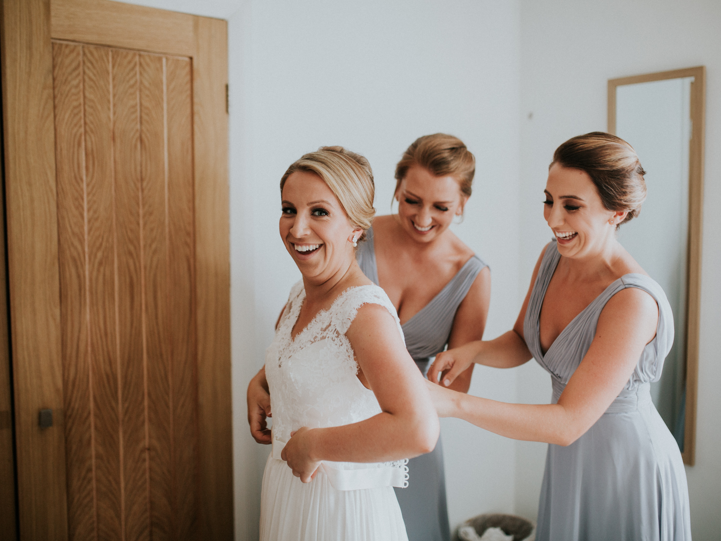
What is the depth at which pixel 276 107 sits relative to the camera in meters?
2.05

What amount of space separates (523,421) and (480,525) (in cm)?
179

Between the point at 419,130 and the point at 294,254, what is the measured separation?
53.9 inches

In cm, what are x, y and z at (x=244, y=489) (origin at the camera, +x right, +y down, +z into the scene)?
(-44, 83, 210)

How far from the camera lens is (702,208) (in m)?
2.23

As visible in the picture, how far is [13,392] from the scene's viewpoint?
176 centimetres

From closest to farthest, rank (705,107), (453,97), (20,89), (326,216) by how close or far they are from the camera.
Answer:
1. (326,216)
2. (20,89)
3. (705,107)
4. (453,97)

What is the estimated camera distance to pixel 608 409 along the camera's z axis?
5.01 ft

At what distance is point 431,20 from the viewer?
2.53 m

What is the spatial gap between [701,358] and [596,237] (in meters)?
1.23

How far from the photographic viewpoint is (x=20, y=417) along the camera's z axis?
1.76 m

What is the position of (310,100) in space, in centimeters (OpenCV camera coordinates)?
(-19, -65, 213)

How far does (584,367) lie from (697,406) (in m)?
1.33

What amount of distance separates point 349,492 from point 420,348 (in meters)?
0.71

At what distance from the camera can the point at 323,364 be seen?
128 cm

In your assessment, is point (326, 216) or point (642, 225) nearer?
point (326, 216)

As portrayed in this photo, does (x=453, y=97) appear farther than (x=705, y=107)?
Yes

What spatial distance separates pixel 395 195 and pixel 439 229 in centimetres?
20

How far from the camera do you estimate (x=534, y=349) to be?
171cm

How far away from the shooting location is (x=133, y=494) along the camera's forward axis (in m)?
1.96

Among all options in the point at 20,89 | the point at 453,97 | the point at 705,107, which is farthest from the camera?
the point at 453,97

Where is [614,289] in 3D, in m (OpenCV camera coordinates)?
(0.65, 0.05, 1.41)
